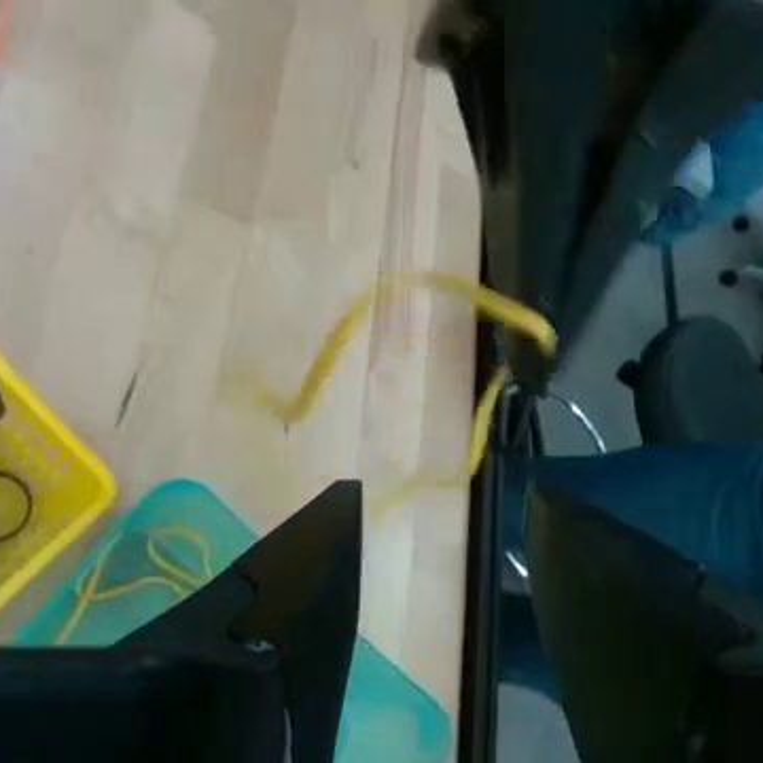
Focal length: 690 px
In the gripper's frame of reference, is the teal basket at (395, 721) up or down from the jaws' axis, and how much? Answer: down: 218 millimeters
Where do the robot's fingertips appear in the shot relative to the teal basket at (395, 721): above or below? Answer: above
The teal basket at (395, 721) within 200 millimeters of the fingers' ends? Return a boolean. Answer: false
